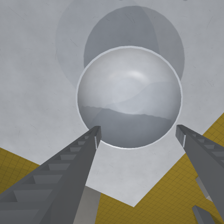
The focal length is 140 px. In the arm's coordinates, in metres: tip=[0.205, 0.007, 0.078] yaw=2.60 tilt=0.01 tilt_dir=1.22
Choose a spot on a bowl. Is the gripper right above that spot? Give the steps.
Bowl: at (129, 97)
Going straight down, the gripper lands at: (133, 96)
Gap right in the picture ≈ -0.008 m
Gap up in the picture ≈ -0.002 m
Picture right, in the arm's axes = (cos(yaw), sin(yaw)) = (cos(2.60), sin(2.60)) = (-0.857, 0.516)
Picture up, in the arm's axes = (-sin(yaw), cos(yaw)) = (-0.516, -0.857)
Move = gap right × picture right + gap up × picture up = -0.008 × (-0.857, 0.516) + (-0.002) × (-0.516, -0.857) = (0.008, -0.002) m
Target = tip + move = (0.205, 0.007) + (0.008, -0.002) = (0.213, 0.005) m
Length of the move = √(0.008² + (-0.002)²) = 0.008 m
Lined up (within 0.02 m)? 0.008 < 0.02, so yes
